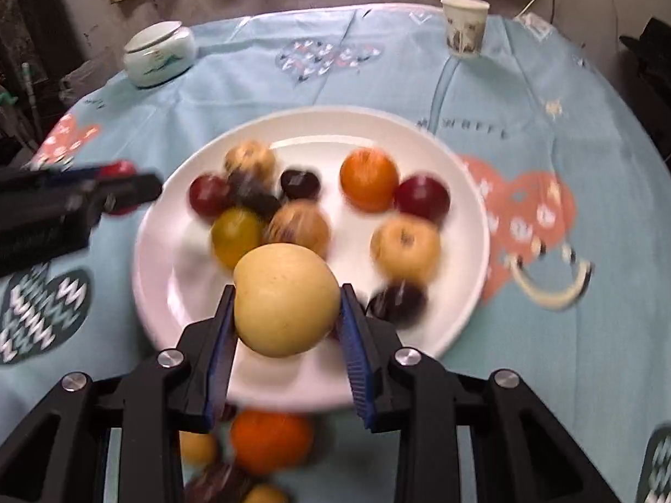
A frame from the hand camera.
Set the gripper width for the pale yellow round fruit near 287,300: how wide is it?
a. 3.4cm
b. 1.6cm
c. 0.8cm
a
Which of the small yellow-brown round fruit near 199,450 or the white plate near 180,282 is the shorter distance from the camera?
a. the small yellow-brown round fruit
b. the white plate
a
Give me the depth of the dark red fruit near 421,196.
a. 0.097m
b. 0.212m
b
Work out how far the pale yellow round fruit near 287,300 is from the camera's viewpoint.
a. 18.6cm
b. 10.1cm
b
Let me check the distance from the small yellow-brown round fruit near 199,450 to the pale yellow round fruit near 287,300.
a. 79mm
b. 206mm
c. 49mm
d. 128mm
d
